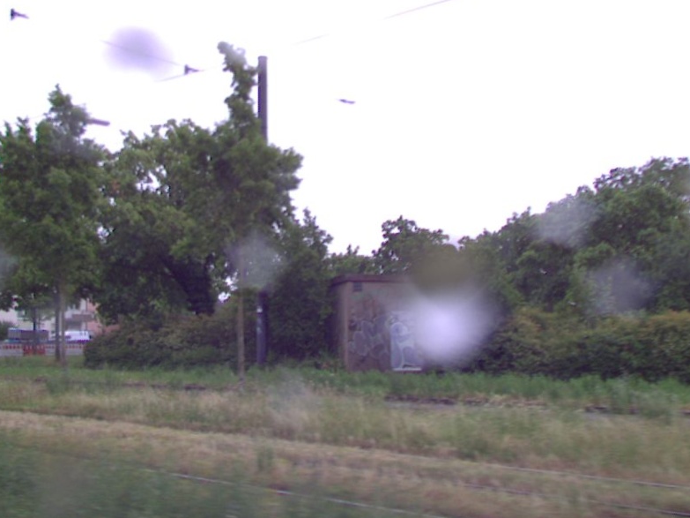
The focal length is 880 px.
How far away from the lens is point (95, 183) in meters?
21.9

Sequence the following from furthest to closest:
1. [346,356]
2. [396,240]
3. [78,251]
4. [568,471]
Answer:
[396,240]
[346,356]
[78,251]
[568,471]

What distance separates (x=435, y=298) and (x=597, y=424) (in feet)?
47.3

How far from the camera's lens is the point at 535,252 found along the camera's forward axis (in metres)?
41.1

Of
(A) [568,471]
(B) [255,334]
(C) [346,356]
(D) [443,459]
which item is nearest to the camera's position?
(A) [568,471]

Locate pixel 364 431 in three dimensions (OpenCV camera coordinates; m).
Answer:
(0.29, 2.55, 13.32)

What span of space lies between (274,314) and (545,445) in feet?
66.4

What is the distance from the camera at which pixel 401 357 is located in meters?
30.2

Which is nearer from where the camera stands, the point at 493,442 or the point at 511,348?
the point at 493,442

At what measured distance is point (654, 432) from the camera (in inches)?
464

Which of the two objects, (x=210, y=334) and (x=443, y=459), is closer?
(x=443, y=459)

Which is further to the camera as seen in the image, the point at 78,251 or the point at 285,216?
the point at 78,251

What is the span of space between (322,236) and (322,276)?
1452 mm

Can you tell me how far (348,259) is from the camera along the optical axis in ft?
254

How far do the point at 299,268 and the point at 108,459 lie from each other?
18.7 metres

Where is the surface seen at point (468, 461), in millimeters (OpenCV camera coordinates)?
(1586, 2550, 11325)

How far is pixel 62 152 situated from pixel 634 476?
15.7 m

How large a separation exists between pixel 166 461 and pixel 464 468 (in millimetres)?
3617

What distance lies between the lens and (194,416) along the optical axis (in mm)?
15166

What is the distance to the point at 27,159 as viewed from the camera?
67.6ft

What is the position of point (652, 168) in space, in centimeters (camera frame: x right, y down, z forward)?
(2671, -750, 7919)

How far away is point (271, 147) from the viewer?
56.3ft

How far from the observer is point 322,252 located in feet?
103
